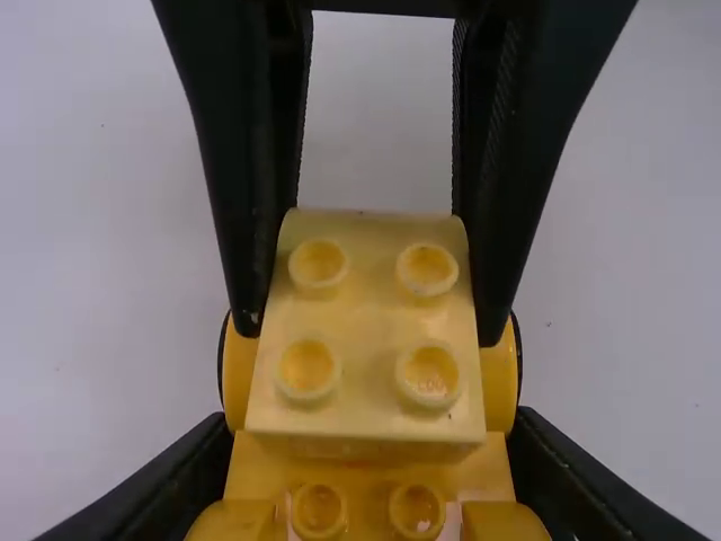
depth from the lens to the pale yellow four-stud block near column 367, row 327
7.2 centimeters

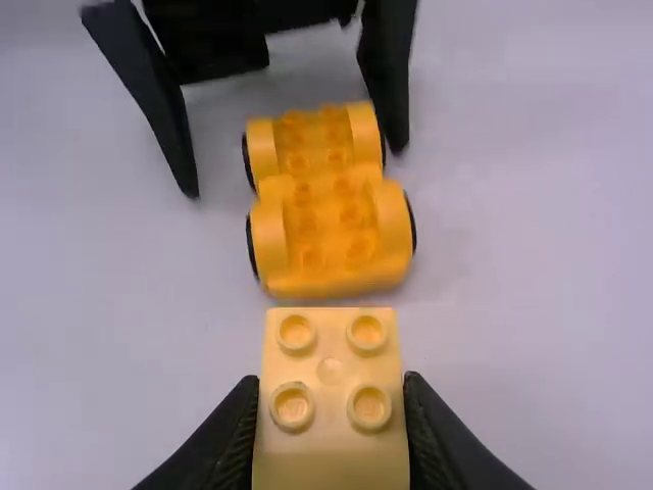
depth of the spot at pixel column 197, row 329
15.3 centimeters

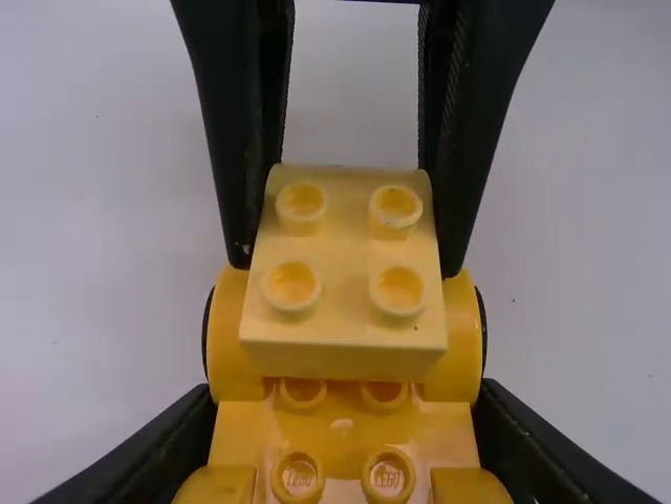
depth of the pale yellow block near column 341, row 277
7.0 centimeters

